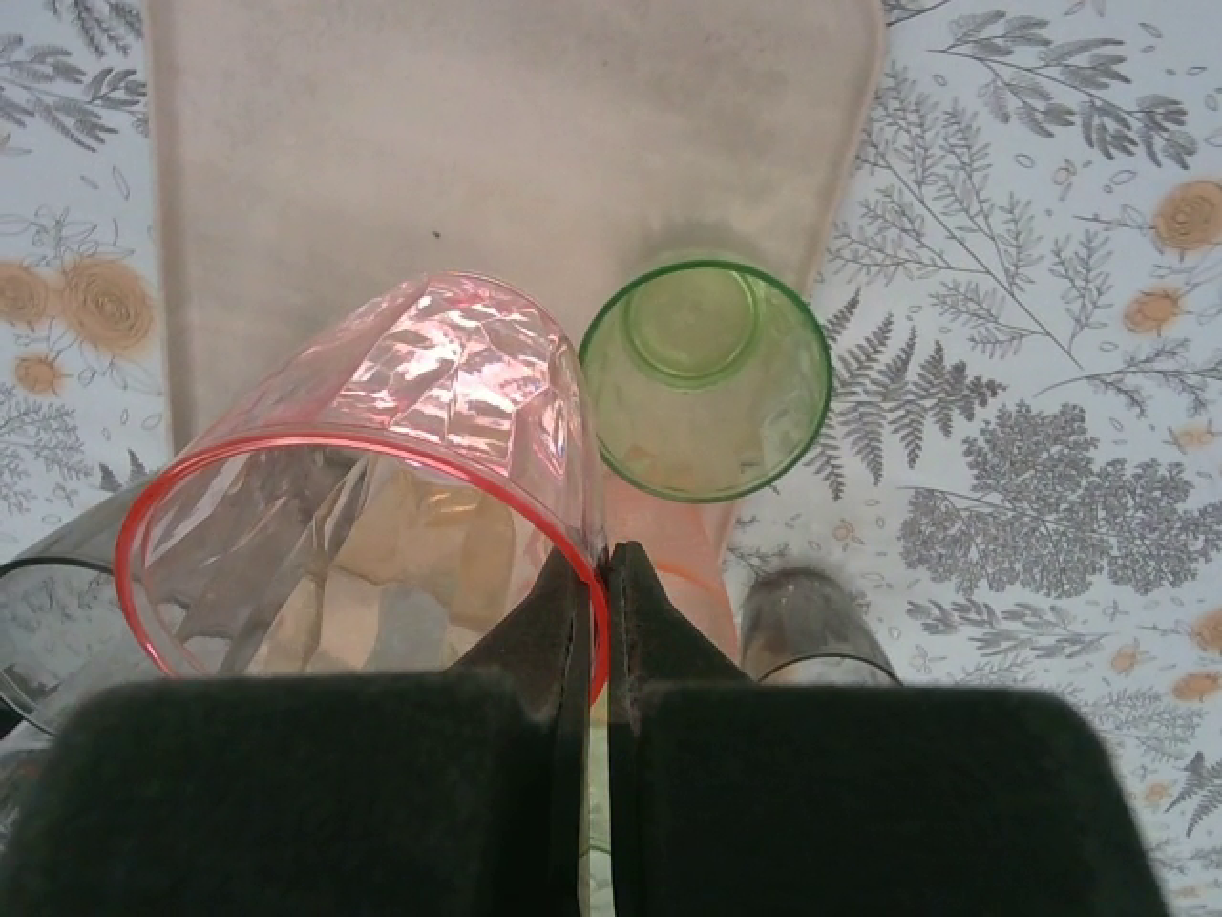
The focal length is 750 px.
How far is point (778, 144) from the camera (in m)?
0.293
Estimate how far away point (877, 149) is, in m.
0.294
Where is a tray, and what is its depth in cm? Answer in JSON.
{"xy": [354, 148], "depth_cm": 30.1}
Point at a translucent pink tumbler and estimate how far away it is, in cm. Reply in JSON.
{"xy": [375, 505], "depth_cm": 17.8}
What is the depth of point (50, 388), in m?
0.359
